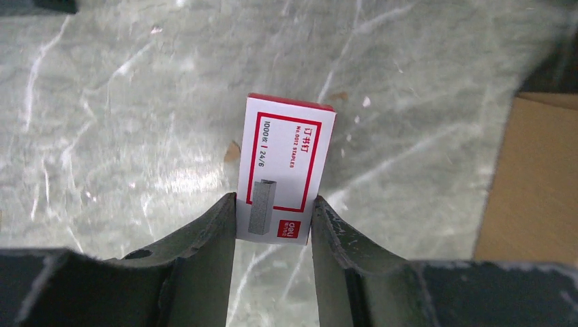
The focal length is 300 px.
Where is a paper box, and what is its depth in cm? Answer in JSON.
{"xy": [287, 124], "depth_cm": 11.7}
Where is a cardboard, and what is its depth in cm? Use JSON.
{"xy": [528, 233], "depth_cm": 15.8}
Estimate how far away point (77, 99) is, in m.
0.147
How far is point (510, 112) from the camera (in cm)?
15.8
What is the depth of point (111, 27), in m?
0.136
